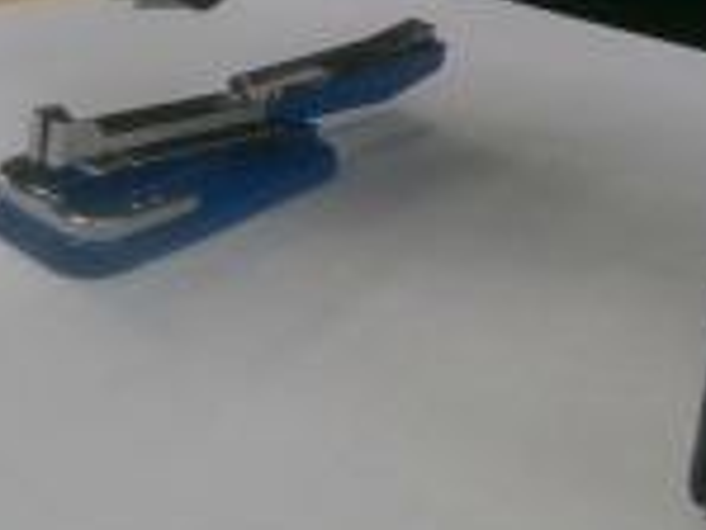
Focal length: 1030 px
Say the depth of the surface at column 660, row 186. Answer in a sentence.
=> Its depth is about 44.3 cm.
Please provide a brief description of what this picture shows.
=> The picture shows a blue and silver stapler lying opened on a plain white surface, with dark areas visible at the edges of the view.
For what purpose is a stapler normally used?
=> It is normally used to fasten sheets of paper together.
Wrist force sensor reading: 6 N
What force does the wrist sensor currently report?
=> 6 N
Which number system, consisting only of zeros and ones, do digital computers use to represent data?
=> The binary system
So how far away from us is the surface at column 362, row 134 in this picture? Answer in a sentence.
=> I'd say 43.2 cm.
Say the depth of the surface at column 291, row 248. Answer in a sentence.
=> It's 33.2 cm away.
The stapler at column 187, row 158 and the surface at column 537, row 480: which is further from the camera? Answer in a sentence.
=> The stapler at column 187, row 158 is further away.
